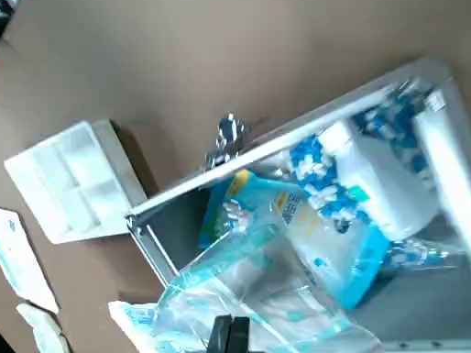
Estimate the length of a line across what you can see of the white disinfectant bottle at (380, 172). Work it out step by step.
Actual size ≈ 4.1 cm
Opposite edges: (353, 197), (397, 158)
Apparent size = √((397 - 353)² + (197 - 158)²) = 59 px
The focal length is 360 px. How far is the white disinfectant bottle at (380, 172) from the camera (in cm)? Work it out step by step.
Distance = focal length × actual size / apparent size = 360 × 4.1 / 59 = 25.0 cm
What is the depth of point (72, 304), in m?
0.720
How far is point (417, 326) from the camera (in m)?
0.241
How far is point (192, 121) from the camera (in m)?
0.370
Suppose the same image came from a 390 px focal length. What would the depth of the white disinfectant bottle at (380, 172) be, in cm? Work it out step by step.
Distance = focal length × actual size / apparent size = 390 × 4.1 / 59 = 27.1 cm
